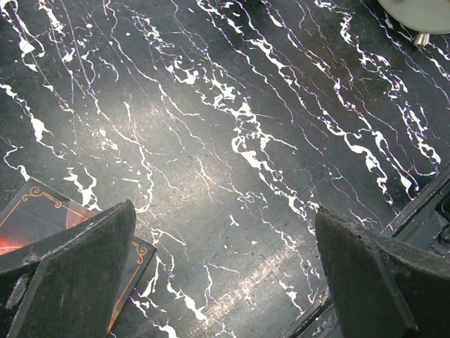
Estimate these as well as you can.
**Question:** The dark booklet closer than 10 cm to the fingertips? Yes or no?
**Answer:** No.

